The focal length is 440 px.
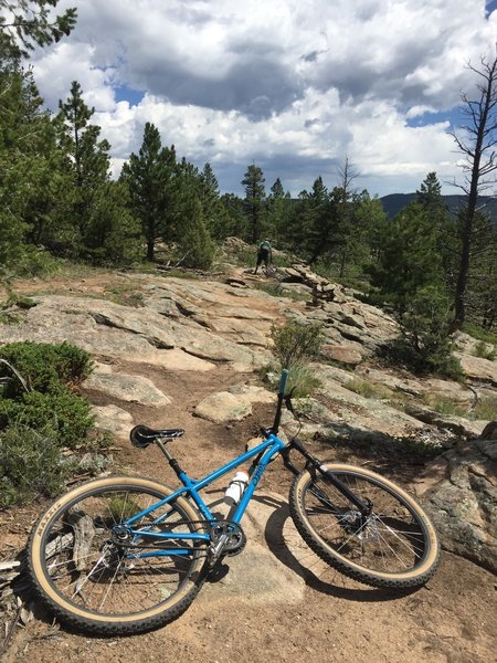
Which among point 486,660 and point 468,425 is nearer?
point 486,660

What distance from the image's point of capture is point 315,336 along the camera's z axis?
35.4ft

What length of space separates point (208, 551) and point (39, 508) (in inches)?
69.1

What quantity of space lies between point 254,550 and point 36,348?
4.27 metres

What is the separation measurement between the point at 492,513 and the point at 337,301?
1967 centimetres

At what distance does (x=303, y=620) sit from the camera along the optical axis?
329 cm

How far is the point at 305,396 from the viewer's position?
7805mm

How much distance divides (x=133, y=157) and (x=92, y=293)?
13573 mm

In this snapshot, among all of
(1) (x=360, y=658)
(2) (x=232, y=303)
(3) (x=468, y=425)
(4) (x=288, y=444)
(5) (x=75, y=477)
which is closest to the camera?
(1) (x=360, y=658)

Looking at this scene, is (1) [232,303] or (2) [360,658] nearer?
(2) [360,658]

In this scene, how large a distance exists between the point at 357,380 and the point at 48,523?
8.42m

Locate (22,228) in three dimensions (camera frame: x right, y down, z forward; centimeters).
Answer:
(-287, -131, 560)

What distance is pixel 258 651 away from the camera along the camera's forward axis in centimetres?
297

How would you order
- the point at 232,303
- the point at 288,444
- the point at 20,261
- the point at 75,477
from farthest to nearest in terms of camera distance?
the point at 232,303
the point at 20,261
the point at 75,477
the point at 288,444

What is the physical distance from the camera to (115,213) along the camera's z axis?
21.4 metres

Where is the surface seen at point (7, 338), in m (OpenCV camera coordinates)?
(-4.70, 0.14, 8.59)

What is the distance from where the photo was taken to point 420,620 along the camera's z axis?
3402 mm

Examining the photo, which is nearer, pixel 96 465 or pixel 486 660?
pixel 486 660

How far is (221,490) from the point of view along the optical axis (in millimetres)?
4754

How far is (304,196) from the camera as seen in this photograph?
174ft

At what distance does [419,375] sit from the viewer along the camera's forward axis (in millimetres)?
14586

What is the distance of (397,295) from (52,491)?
26.3 metres

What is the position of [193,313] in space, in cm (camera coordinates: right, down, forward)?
(-184, -61, 1481)
